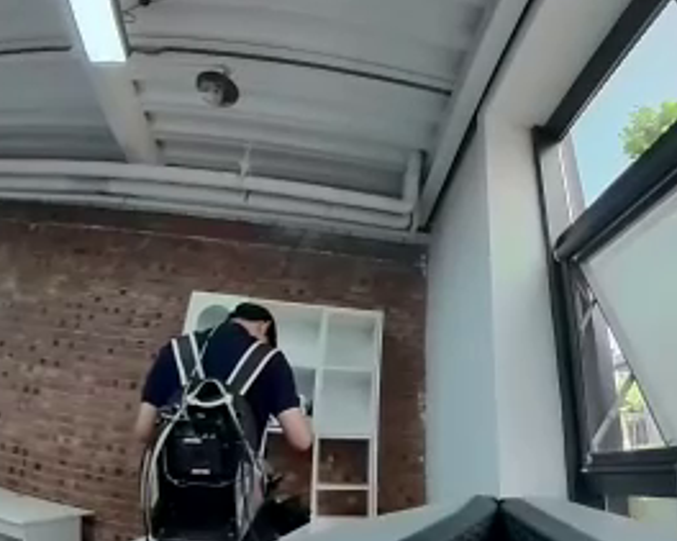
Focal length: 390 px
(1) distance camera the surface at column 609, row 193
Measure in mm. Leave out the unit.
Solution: 1031
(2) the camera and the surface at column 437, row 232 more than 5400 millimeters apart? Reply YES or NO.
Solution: NO
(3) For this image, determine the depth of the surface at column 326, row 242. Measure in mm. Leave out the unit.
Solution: 2684
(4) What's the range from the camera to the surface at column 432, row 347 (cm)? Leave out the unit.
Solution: 215.0
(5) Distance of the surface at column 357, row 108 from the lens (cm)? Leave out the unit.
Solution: 221.7
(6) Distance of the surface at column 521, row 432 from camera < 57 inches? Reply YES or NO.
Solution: YES
